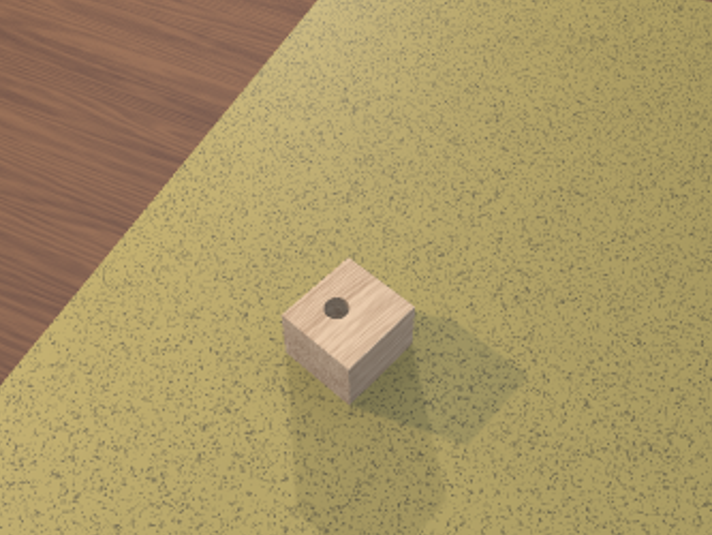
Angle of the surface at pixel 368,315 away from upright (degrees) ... 90°
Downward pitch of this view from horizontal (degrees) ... 54°
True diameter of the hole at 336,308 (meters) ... 0.018 m
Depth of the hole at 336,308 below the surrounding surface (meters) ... 0.022 m
